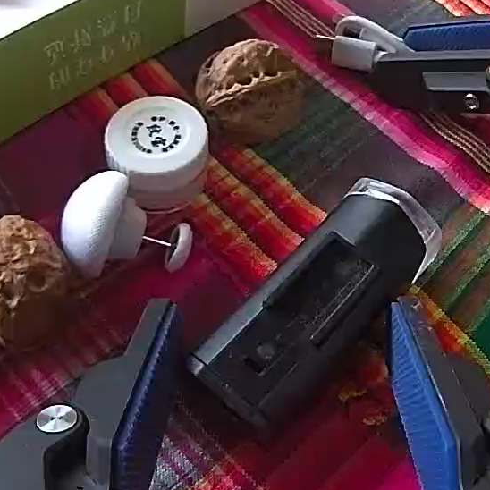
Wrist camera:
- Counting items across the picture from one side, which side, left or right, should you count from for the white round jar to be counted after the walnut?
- left
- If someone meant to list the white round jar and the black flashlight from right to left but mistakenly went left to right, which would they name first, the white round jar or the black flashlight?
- the white round jar
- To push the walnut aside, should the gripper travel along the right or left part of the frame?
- left
